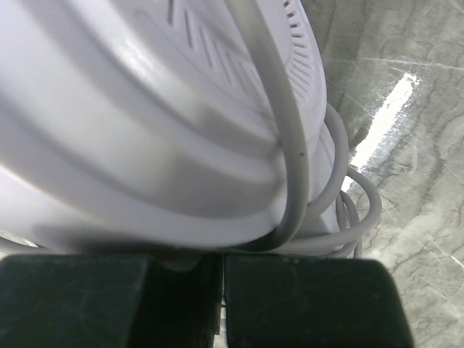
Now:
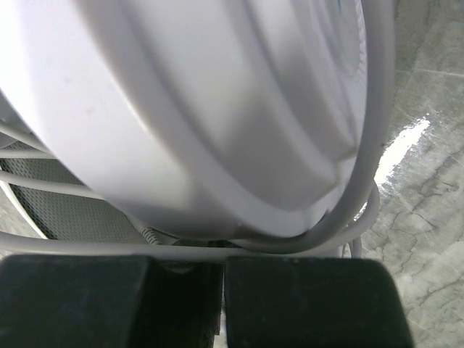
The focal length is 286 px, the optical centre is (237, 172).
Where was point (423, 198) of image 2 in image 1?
[381, 179]
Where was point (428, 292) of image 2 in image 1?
[397, 263]
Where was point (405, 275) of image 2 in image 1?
[375, 250]
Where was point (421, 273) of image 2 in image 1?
[388, 247]
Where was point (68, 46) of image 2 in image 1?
out of view
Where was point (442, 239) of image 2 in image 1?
[404, 215]
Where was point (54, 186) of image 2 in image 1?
hidden
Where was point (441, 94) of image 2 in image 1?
[386, 81]
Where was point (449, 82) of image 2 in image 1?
[392, 68]
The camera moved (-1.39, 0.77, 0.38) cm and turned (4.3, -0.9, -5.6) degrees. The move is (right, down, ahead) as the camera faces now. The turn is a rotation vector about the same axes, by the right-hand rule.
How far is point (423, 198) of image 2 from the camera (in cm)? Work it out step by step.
In image 1: (381, 179)
Lens distortion: small
With the camera's turn undone = (381, 179) rotated by (-4.3, 0.9, 5.6) degrees = (385, 215)
Parallax in x = 385 − 423 = -38 px
Pixels from centre = 385 − 237 = 148 px
Depth = (focal length × move right − pixels from centre × move ahead) / parallax = (286 × (-1.39) − 148 × 0.38) / (-38) = (-397.54 − 56.24) / (-38) = -453.78 / (-38) = 11.9 cm
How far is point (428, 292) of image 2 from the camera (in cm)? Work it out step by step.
In image 1: (397, 263)
Lens distortion: small
With the camera's turn undone = (397, 263) rotated by (-4.3, 0.9, 5.6) degrees = (397, 304)
Parallax in x = 397 − 428 = -31 px
Pixels from centre = 397 − 237 = 160 px
Depth = (focal length × move right − pixels from centre × move ahead) / parallax = (286 × (-1.39) − 160 × 0.38) / (-31) = (-397.54 − 60.8) / (-31) = -458.34 / (-31) = 14.8 cm
